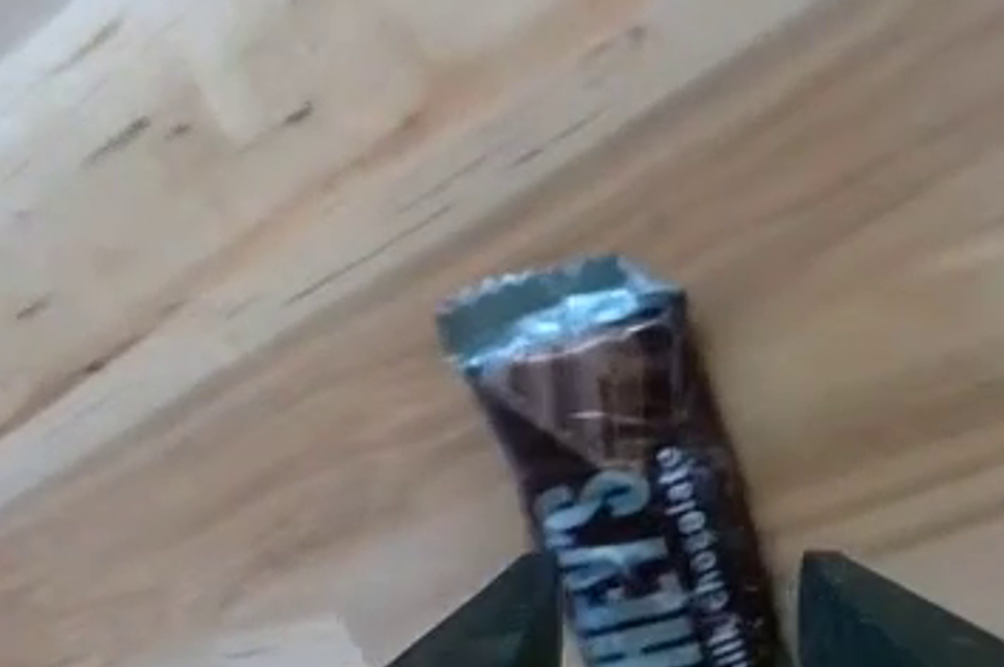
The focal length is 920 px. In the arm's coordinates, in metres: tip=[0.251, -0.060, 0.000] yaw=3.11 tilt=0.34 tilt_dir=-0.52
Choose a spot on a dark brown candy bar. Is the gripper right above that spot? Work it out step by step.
Dark brown candy bar: at (646, 603)
Going straight down, the gripper lands at: (710, 567)
Gap right in the picture ≈ -0.008 m
Gap up in the picture ≈ -0.005 m
Picture right, in the arm's axes = (cos(yaw), sin(yaw)) = (cos(3.11), sin(3.11)) = (-1.000, 0.032)
Picture up, in the arm's axes = (-sin(yaw), cos(yaw)) = (-0.032, -1.000)
Move = gap right · picture right + gap up · picture up = -0.008 · (-1.000, 0.032) + (-0.005) · (-0.032, -1.000) = (0.008, 0.005) m
New position = tip + move = (0.251, -0.060) + (0.008, 0.005) = (0.259, -0.055) m
Distance to move = √(0.008² + 0.005²) = 0.009 m
Lined up (within 0.02 m)? 0.009 < 0.02, so yes
